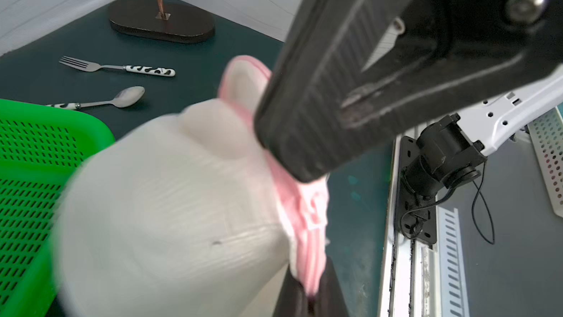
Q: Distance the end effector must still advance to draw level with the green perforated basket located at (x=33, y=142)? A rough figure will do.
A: 19 cm
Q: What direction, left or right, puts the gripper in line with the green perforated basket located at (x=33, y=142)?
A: left
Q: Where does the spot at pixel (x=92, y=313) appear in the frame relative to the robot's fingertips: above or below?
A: below
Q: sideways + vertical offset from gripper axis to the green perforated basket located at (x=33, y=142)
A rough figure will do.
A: left by 34 cm and down by 5 cm
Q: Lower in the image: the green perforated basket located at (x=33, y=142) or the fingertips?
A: the fingertips
